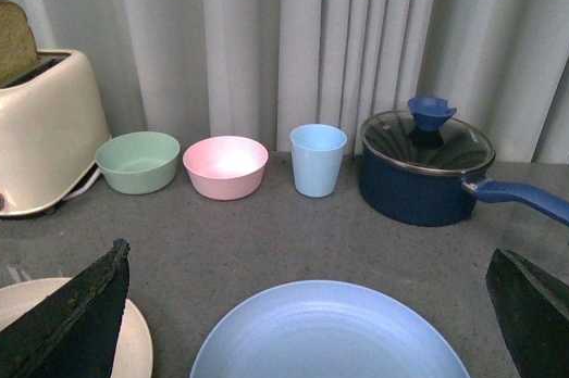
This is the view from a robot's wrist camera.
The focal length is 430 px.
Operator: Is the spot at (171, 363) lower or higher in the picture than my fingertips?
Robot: Lower.
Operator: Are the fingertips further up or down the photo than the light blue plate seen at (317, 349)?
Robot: Up.
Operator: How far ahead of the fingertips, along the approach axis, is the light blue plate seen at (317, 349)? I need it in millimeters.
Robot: 174 millimeters.
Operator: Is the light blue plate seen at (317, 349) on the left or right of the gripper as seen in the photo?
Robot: Right.
